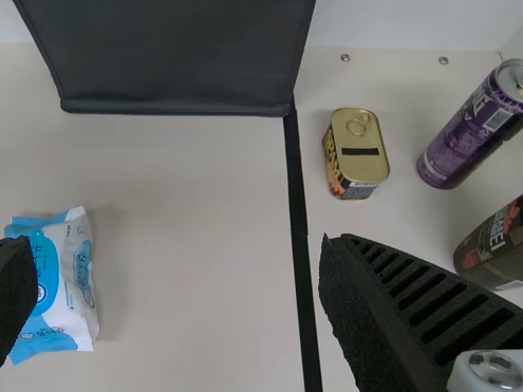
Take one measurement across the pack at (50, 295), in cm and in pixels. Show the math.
Actual size: about 14.5 cm
Opposite edges: (45, 216), (54, 351)
Size in pixels = sqrt((54 - 45)^2 + (351 - 216)^2) = 135 px
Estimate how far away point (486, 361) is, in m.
0.062
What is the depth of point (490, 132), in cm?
39.9
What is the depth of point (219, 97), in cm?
52.1
